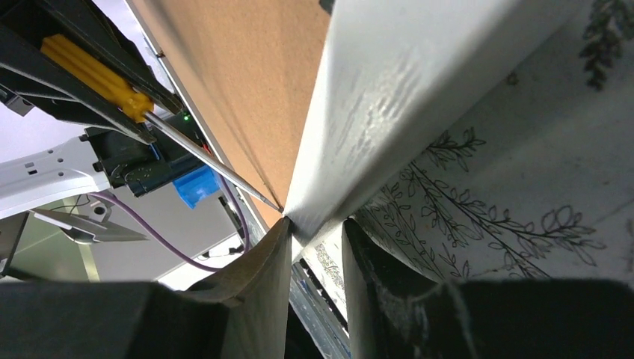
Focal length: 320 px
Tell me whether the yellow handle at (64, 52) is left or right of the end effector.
left

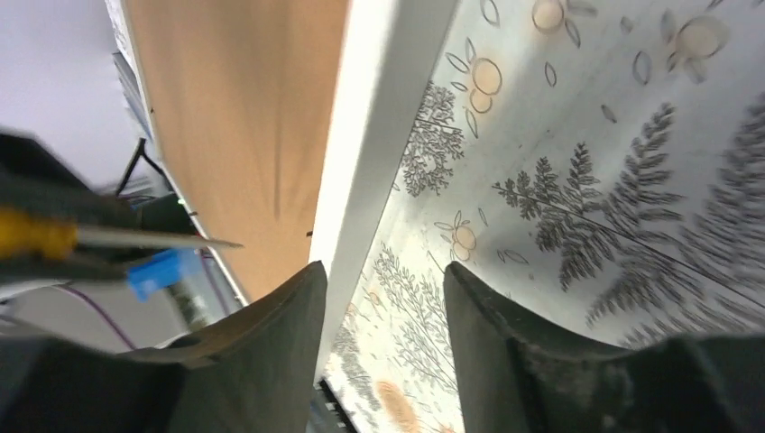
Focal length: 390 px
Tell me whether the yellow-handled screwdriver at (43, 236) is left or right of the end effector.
left

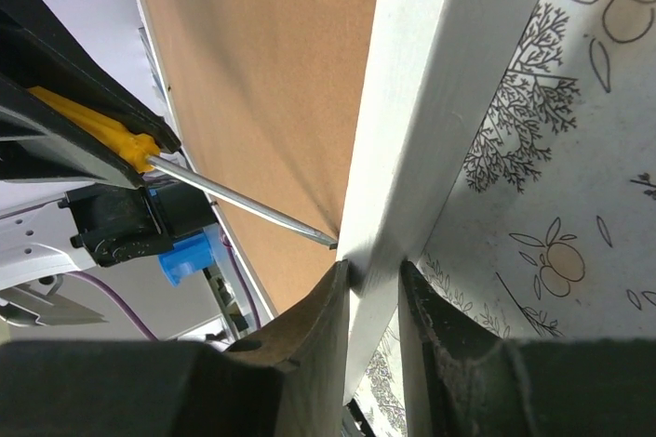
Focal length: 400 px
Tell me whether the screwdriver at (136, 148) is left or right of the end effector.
left

